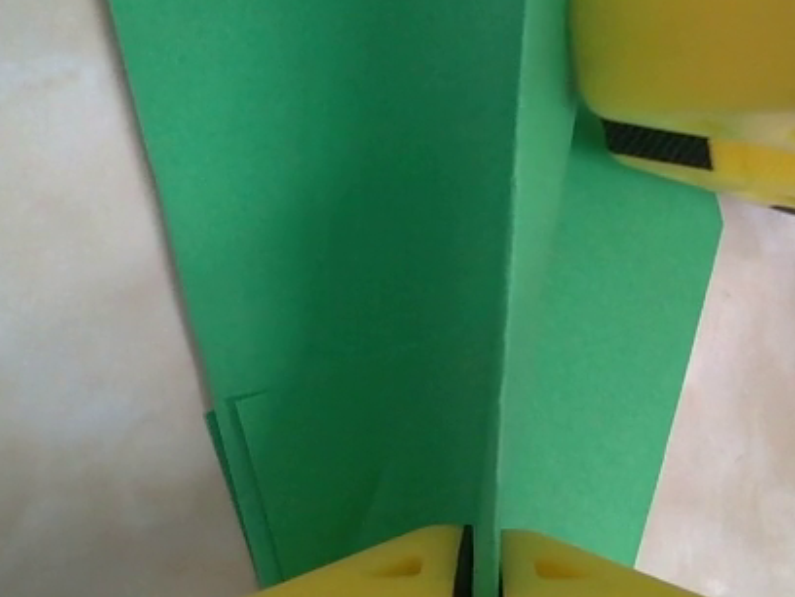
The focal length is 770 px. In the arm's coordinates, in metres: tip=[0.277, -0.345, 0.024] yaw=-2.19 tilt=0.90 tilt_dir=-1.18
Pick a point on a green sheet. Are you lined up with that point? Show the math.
Green sheet: pixel (441, 299)
Spot straight below the gripper: (446, 561)
Gap right in the image ≈ -0.003 m
Gap up in the image ≈ 0.035 m
Image right, in the arm's axes = (cos(yaw), sin(yaw)) = (cos(-2.19), sin(-2.19)) = (-0.580, -0.814)
Image up, in the arm's axes = (-sin(yaw), cos(yaw)) = (0.814, -0.580)
Move = gap right × image right + gap up × image up = -0.003 × (-0.580, -0.814) + 0.035 × (0.814, -0.580) = (0.030, -0.018) m
Target = tip + move = (0.277, -0.345) + (0.030, -0.018) = (0.307, -0.363) m
Length of the move = √(0.030² + (-0.018)²) = 0.035 m
Lined up (within 0.02 m)? 0.035 ≥ 0.02, so no
